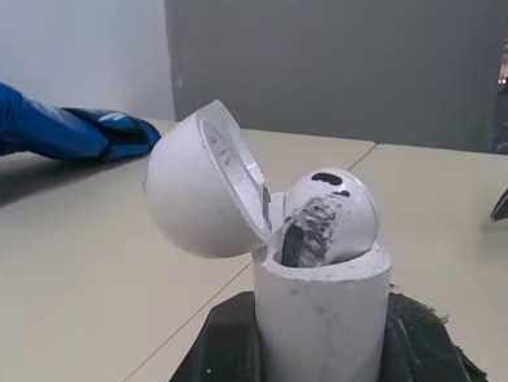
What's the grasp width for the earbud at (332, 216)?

1.4 cm

